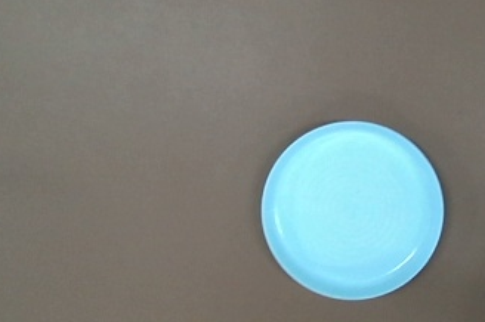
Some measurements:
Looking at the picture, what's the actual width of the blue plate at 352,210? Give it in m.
0.187 m or so.

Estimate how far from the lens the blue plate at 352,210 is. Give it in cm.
Close to 60.3 cm.

